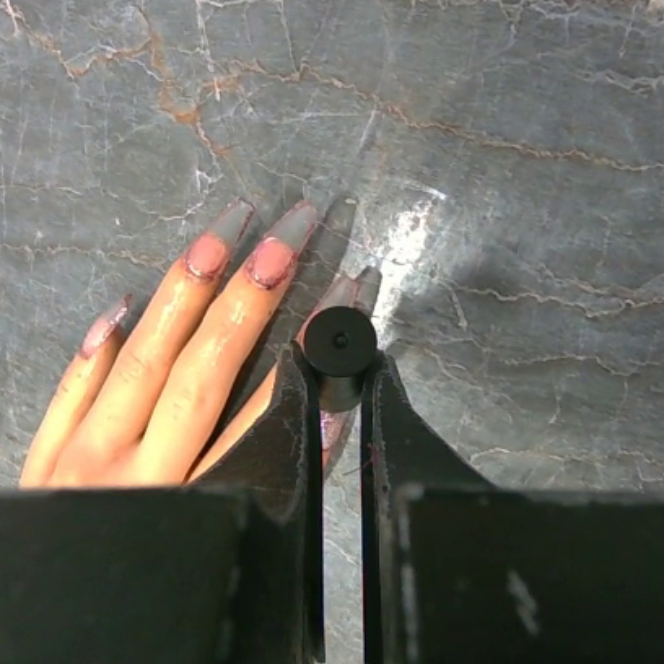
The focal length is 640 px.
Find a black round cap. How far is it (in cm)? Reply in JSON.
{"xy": [339, 342], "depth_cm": 12.6}
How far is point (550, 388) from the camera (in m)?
0.16
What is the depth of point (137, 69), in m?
0.20
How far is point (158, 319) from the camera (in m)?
0.18
